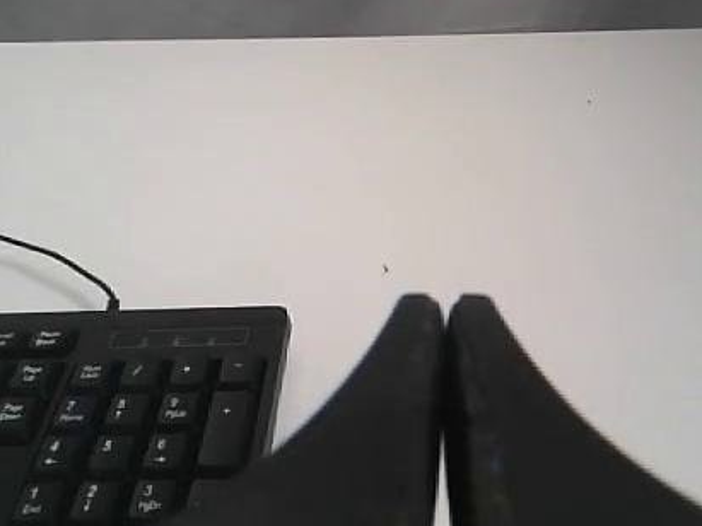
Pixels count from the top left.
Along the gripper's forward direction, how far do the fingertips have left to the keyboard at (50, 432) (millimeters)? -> 161 millimeters
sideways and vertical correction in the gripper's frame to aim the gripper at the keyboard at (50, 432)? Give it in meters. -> 0.142 meters left / 0.129 meters down
